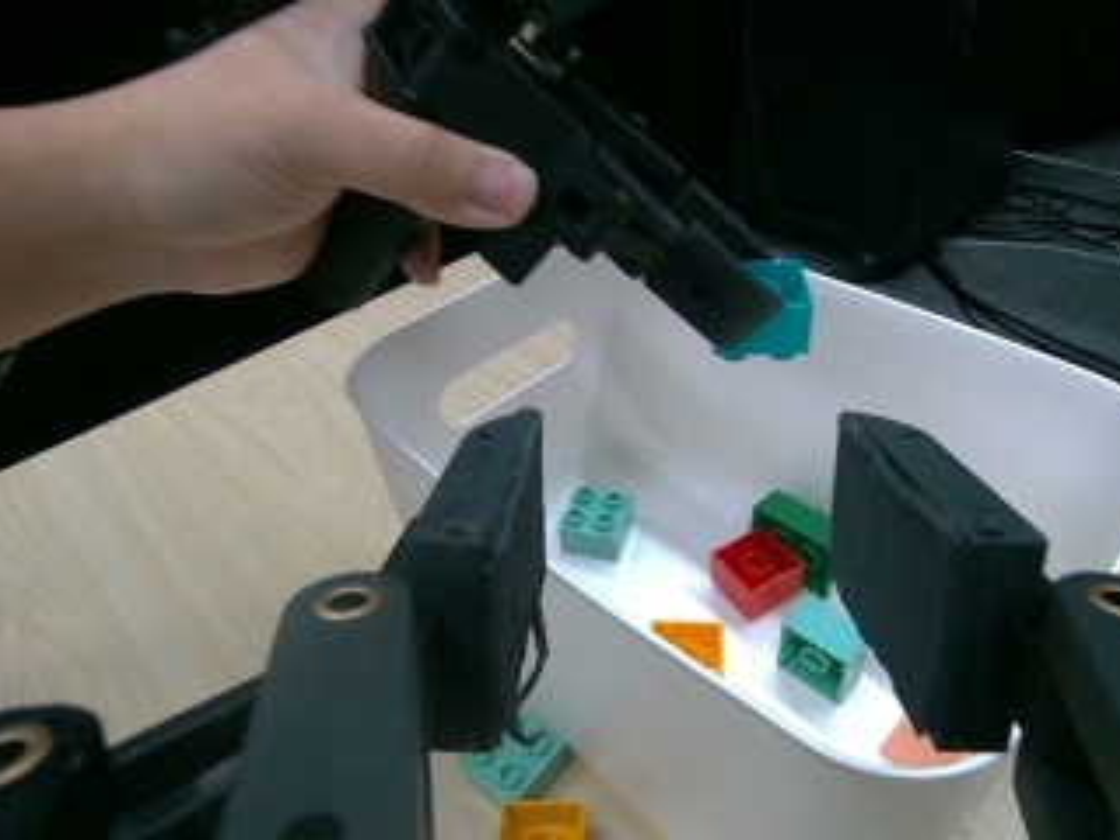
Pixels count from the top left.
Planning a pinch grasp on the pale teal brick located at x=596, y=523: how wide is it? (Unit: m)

~0.033 meters

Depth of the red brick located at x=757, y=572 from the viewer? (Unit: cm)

~35.9 centimeters

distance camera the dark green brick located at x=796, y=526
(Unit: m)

~0.363 meters

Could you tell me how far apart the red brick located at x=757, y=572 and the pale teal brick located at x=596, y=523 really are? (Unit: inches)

~3.3 inches

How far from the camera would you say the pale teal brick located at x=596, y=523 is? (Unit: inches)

~15.2 inches

